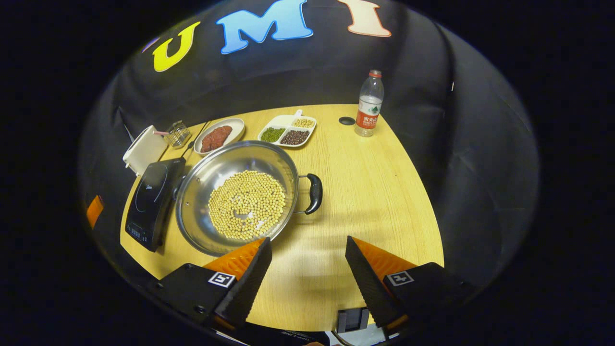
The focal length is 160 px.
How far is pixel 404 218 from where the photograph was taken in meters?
0.253

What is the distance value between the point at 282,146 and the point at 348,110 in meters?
0.308

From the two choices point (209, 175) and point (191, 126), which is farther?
point (191, 126)

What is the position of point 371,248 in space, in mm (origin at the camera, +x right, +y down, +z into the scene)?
(54, 70, 112)

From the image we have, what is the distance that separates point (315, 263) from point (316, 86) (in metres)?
0.620

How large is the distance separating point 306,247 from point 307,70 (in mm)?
611

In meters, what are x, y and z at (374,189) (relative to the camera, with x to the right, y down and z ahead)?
(0.138, 0.029, 0.303)

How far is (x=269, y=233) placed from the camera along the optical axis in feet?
0.871

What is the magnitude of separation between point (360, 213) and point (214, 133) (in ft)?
1.742

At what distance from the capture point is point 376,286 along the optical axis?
6.3cm

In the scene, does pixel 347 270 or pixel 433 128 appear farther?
pixel 433 128

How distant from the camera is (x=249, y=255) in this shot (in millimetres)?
104

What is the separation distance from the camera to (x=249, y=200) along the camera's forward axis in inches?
12.31

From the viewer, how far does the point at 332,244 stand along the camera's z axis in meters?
0.242

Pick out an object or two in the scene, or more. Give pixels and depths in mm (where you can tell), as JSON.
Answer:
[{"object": "steel pot", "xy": [226, 173], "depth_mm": 340}, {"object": "water bottle", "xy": [368, 105]}, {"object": "black induction cooktop", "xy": [151, 202]}]

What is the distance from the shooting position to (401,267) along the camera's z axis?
0.249 ft

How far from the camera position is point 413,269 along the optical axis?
2.53 inches

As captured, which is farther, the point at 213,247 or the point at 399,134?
the point at 399,134
